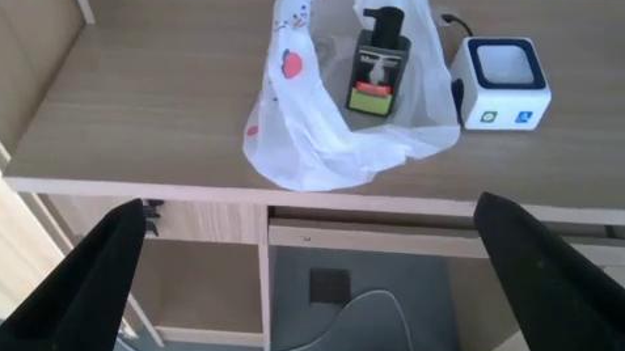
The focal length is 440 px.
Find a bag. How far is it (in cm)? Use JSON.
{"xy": [308, 130], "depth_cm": 44.2}
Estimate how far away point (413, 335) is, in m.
1.16
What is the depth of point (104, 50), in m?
0.67
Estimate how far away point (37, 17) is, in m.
0.60
